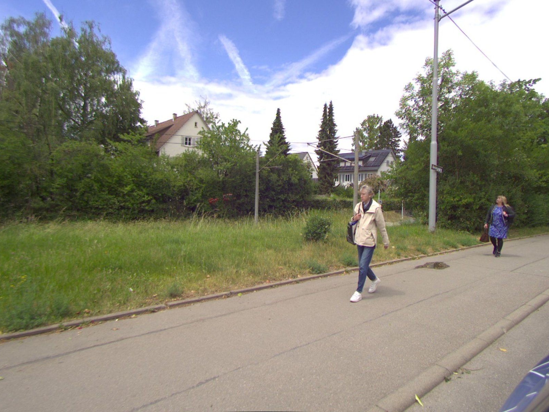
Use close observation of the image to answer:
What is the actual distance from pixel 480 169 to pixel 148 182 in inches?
911

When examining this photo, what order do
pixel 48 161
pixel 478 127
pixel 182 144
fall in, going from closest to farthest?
pixel 478 127 → pixel 48 161 → pixel 182 144

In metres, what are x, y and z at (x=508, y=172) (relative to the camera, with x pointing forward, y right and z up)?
(17.76, 12.00, 1.63)

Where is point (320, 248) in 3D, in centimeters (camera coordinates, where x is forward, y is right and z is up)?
(785, 106, -95)

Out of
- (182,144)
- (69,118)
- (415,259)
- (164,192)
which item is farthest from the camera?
(182,144)

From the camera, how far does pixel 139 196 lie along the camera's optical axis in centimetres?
2716

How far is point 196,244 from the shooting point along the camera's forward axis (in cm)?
725

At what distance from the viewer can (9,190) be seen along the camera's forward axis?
23650 millimetres

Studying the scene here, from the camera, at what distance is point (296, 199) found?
36261 millimetres

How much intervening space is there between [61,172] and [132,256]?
23.3 metres

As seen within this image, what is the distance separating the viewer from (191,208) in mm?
31310

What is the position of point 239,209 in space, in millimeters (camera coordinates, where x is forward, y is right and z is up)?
(33875, -3515, -321)

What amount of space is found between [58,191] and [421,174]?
24627 millimetres

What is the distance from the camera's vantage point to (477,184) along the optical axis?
14.7 metres

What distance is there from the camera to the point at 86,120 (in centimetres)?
3308

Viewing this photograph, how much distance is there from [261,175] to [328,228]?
26.8m

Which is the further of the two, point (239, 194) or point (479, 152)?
point (239, 194)

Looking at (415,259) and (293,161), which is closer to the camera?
(415,259)

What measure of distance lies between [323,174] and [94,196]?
3508 cm

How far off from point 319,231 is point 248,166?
23.2 m

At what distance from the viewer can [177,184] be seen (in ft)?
94.6

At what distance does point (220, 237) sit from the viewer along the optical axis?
27.5 ft

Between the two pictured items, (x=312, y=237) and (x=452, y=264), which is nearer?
(x=452, y=264)
